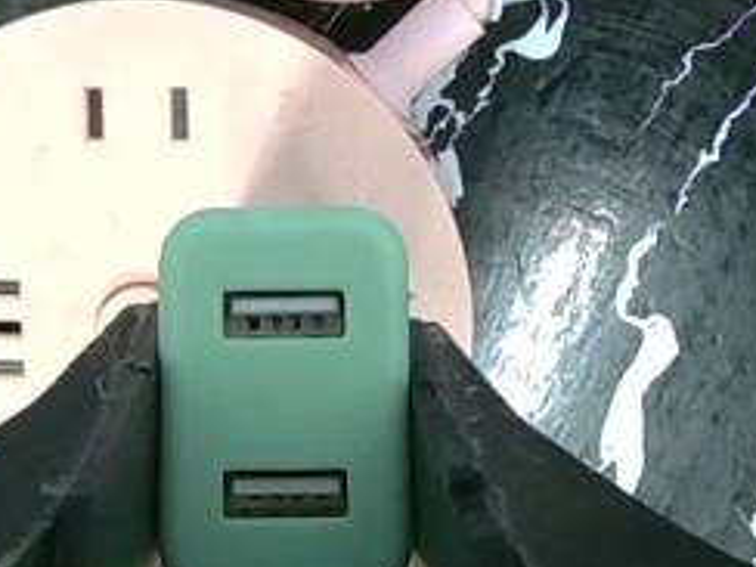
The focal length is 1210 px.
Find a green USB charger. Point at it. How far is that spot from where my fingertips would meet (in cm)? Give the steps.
Where the fingertips would meet: pixel (292, 354), depth ≈ 14.9 cm
Green USB charger: pixel (286, 457), depth ≈ 12.5 cm
Forward = object depth - fingertip depth = 12.5 - 14.9 = -2.4 cm
Right of the fingertips ≈ 0.0 cm
Down from the fingertips ≈ 0.8 cm
Total distance = √(forward² + right² + down²) = √((-2.4)² + 0.0² + 0.8²) = 2.5 cm
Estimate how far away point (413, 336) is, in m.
0.136
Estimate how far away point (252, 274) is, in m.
0.128
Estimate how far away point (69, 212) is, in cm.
18.2
